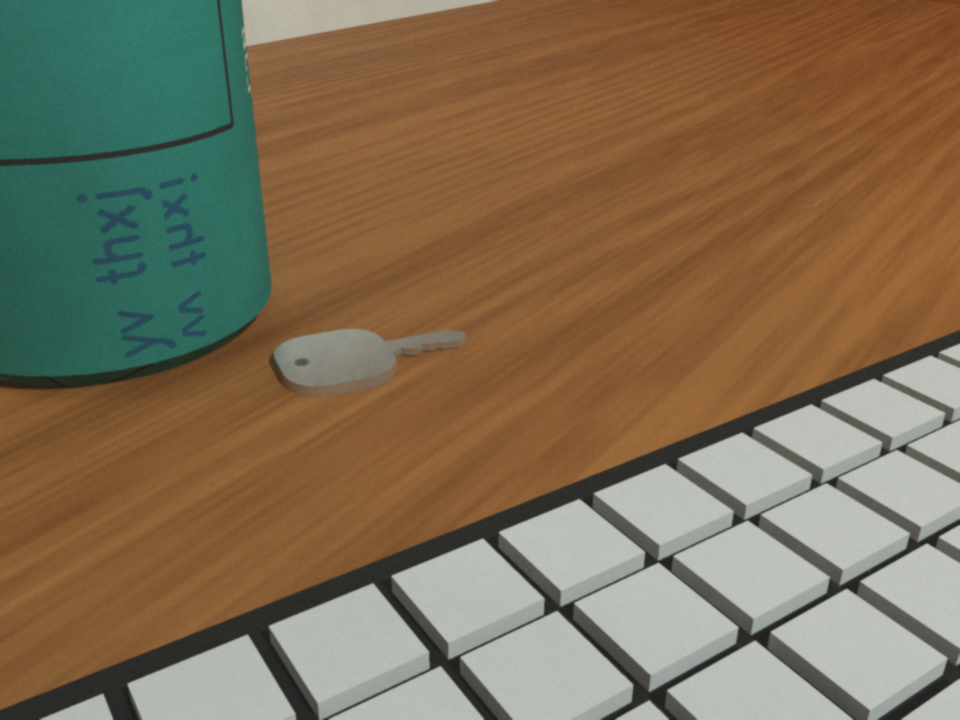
If you measured from the camera, would the key near (349,359) or the point at (37,623) be closer?
the point at (37,623)
Determine the additional camera distance of the point at (217,215) over the point at (573,613). (in cm)
roughly 8.5 cm
What's the depth to the point at (201,563) (cm)?
roughly 16.7 cm
Answer this for the image: the point at (868,600) closer to the camera than the point at (825,138)? Yes or no?
yes
Distance between the key near (349,359) and the point at (573,613) please
(in cm)
roughly 11.0 cm
How far back from the lens is the point at (870,695) (cm)?
roughly 12.0 cm
How much is the distance from the point at (868,600) to the point at (870,695) (cm)?
roughly 2.1 cm
